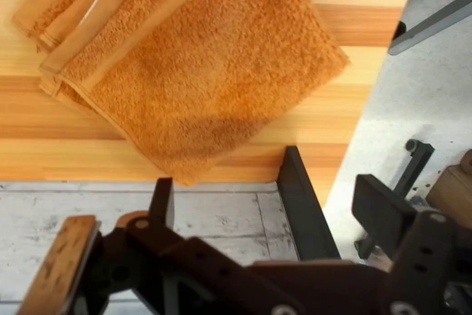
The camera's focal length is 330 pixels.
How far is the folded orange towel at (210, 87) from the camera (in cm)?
24.7
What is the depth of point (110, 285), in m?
0.112
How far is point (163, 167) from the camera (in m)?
0.283
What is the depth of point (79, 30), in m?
0.219
